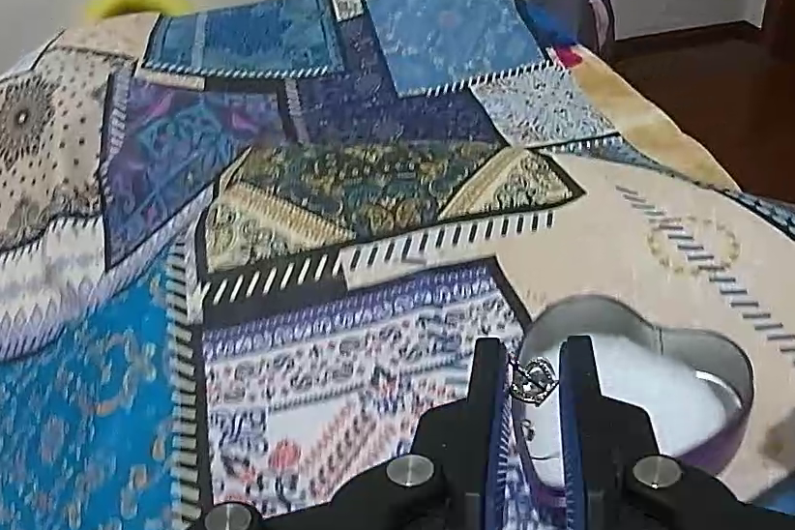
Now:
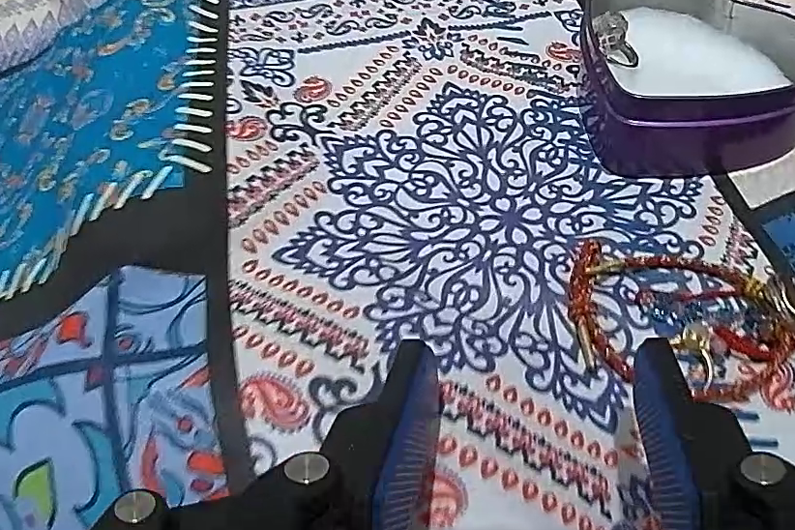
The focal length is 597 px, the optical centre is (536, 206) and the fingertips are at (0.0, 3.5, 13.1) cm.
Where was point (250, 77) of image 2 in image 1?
[228, 449]
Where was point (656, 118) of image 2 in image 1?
[573, 494]
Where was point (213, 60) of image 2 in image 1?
[195, 424]
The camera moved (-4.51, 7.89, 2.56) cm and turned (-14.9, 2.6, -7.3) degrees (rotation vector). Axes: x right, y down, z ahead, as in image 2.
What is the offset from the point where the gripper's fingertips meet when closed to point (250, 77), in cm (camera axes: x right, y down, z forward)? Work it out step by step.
Match in image 1: (228, 449)
Lens distortion: too large to triangulate
Depth by eye ≈ 20.9 cm
Right of the camera ≈ -11.2 cm
Down from the camera ≈ -5.0 cm
Offset = (right, down, depth) − fingertips = (-11.2, -5.0, 20.9) − (0.0, 3.5, 13.1) = (-11.2, -8.5, 7.8) cm
Between the fingers? no
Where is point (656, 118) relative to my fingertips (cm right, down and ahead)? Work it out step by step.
Match in image 1: (573, 494)
Lens distortion: too large to triangulate
Depth by eye ≈ 19.0 cm
Right of the camera = (x − centre x) × depth ÷ focal length = (656 − 536) × 19.0 ÷ 597 = 3.8 cm
Down from the camera = (y − centre y) × depth ÷ focal length = (118 − 206) × 19.0 ÷ 597 = -2.8 cm
Offset = (right, down, depth) − fingertips = (3.8, -2.8, 19.0) − (0.0, 3.5, 13.1) = (3.8, -6.3, 5.9) cm
Between the fingers? no
